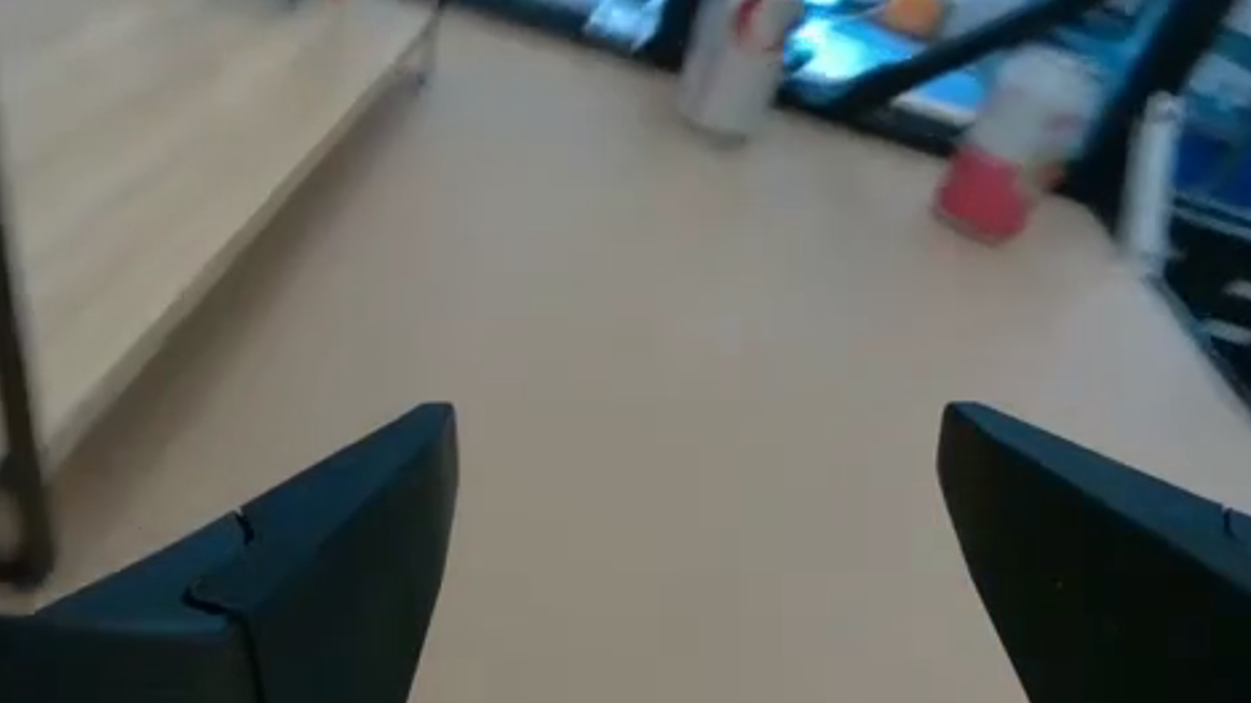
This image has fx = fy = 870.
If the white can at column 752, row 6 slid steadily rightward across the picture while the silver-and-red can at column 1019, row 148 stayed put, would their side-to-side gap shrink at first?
Yes
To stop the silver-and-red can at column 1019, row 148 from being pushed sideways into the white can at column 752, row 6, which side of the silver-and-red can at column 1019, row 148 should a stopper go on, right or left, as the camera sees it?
Left
